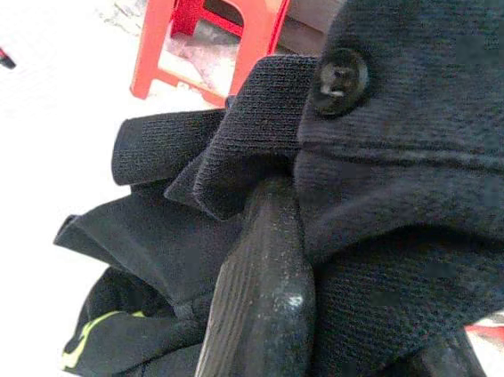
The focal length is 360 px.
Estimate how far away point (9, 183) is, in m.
0.738
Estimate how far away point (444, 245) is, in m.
0.054
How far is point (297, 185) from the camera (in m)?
0.068
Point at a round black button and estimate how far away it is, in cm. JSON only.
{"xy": [341, 84], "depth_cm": 6.1}
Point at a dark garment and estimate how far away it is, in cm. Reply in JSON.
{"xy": [450, 150], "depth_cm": 5.3}
